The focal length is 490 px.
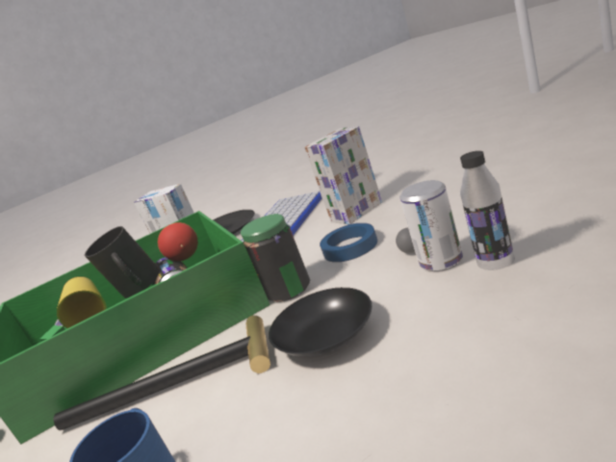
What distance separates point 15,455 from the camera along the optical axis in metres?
0.665

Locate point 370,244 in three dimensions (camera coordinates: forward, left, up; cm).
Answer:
(86.0, -10.9, -2.4)

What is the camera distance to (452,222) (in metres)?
0.705

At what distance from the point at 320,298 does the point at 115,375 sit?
1.053ft

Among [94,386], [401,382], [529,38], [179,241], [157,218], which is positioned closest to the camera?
[401,382]

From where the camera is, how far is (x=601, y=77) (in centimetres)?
134.6

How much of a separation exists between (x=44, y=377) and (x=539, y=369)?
62.8 centimetres

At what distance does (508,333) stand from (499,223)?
0.528 feet

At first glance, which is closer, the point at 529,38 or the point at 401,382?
the point at 401,382

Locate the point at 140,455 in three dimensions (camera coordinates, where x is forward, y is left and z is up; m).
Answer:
(0.444, 0.152, -0.203)

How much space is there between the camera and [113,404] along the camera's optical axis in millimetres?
672

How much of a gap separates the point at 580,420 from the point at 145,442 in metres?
0.387

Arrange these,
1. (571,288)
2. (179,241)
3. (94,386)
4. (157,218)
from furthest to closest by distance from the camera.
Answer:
1. (157,218)
2. (179,241)
3. (94,386)
4. (571,288)

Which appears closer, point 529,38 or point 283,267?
point 283,267

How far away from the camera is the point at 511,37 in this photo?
2571 mm

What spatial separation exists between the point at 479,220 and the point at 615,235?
183 mm

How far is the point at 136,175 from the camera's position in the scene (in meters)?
2.640

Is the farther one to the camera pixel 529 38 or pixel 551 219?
pixel 529 38

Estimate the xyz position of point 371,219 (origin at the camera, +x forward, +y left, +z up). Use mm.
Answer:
(988, -127, 22)

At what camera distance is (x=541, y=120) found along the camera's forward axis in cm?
118.6

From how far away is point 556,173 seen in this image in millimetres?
889

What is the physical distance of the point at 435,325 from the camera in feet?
2.007

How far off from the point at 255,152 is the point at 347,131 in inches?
44.88
